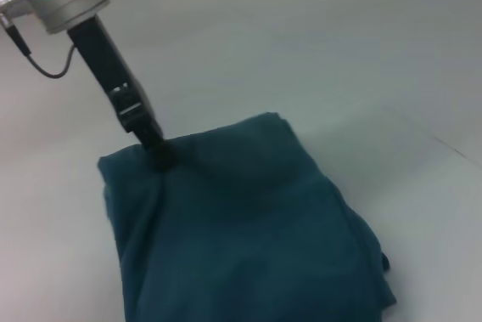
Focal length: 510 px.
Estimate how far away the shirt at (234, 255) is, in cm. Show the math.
Real size ~ 21.5 cm
Edge pixels: (121, 274), (372, 232)
Apparent size = sqrt((372 - 121)**2 + (274 - 232)**2) = 254 px
Depth = focal length * real size / apparent size = 510 * 21.5 / 254 = 43.2 cm
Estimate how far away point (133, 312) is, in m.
0.403
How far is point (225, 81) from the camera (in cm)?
65.3
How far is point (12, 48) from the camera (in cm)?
72.1
